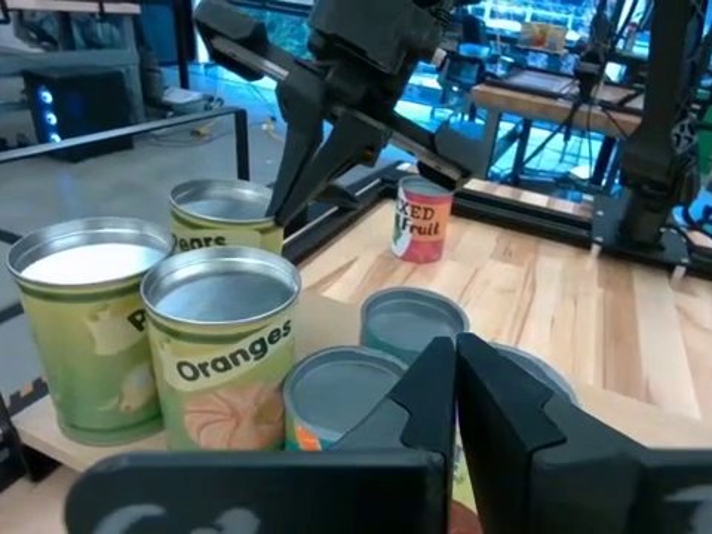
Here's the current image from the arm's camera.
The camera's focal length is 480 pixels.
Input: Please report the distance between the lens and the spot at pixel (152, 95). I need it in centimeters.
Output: about 361.1cm
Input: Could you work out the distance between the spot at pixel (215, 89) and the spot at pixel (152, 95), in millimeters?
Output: about 670mm
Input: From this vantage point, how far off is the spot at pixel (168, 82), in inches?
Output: about 157.3in
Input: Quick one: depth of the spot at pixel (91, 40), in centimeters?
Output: about 328.3cm
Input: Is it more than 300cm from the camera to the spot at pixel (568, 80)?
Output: no
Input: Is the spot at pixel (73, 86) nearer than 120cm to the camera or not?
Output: no
